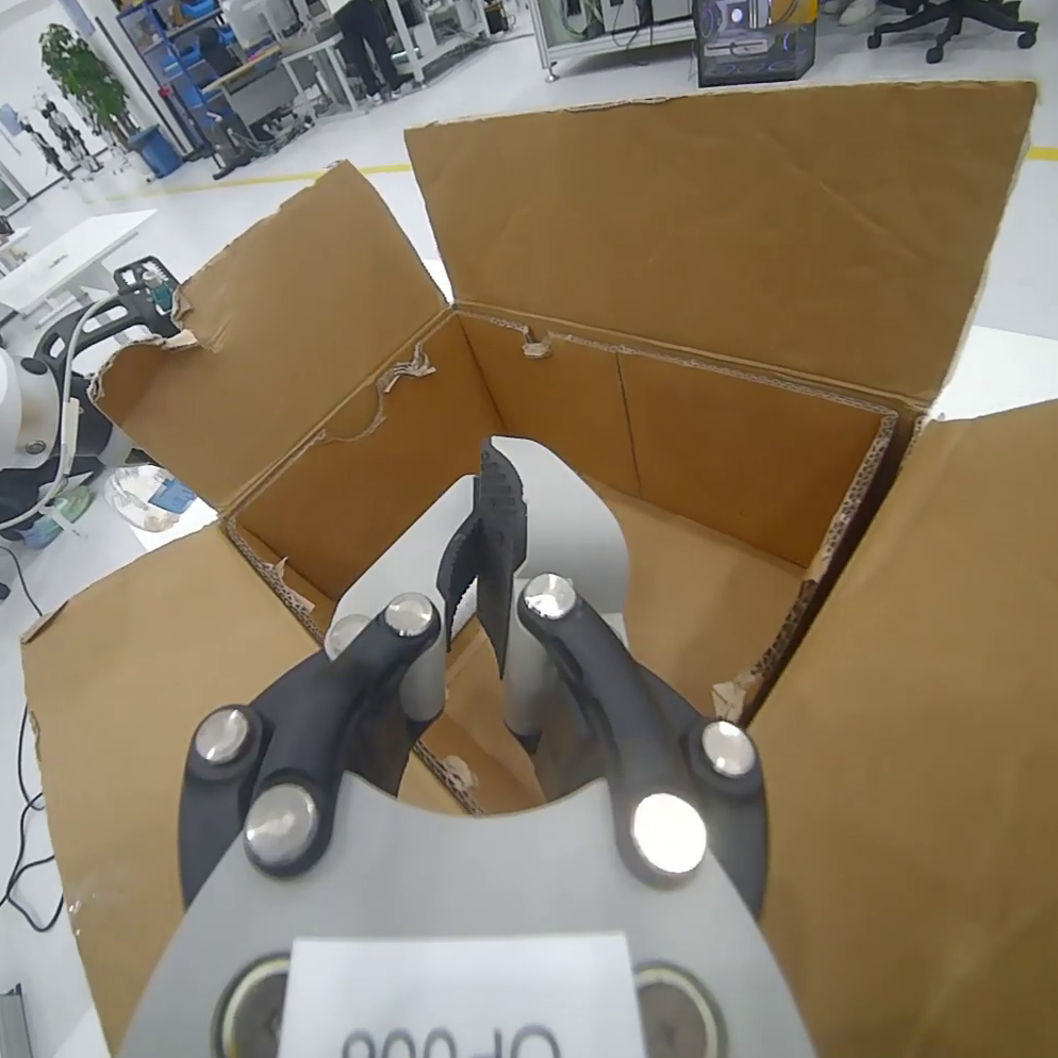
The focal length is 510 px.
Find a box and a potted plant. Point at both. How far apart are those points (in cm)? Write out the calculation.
Box: pixel (754, 20), depth: about 215.2 cm
Potted plant: pixel (77, 71), depth: about 469.5 cm
Offset in the image plane: about 560.7 cm
Depth offset = 469.5 - 215.2 = 254.3 cm
Distance = sqrt(offset in the image plane^2 + depth offset^2) = sqrt(560.7^2 + 254.3^2) = 615.7 cm
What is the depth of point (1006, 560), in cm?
13.9
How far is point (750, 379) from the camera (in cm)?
25.3
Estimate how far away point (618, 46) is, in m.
2.826
